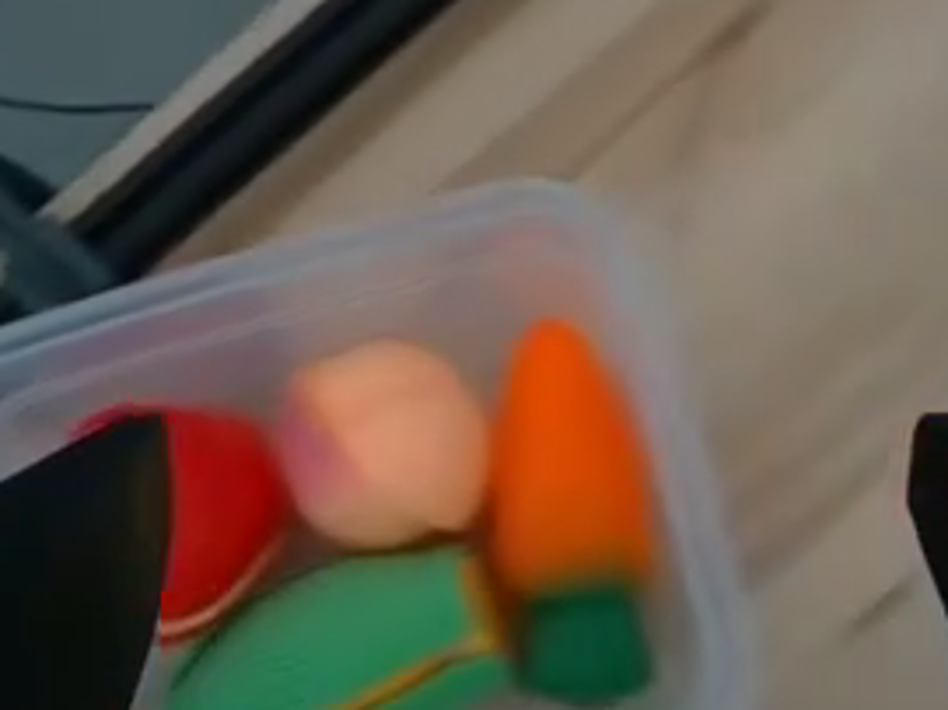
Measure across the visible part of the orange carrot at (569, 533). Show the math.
Real span ≈ 8.7 cm
Opposite edges: (557, 696), (585, 333)
Apparent span = √((585 − 557)² + (696 − 333)²) = 364 px
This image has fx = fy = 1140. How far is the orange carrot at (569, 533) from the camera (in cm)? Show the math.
Distance = focal length × real span ÷ apparent span = 1140 × 8.7 ÷ 364 = 27.2 cm
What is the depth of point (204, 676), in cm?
26.9
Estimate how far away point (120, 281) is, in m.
0.33
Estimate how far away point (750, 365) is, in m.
0.30
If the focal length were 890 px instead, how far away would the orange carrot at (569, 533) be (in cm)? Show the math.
Distance = focal length × real span ÷ apparent span = 890 × 8.7 ÷ 364 = 21.3 cm
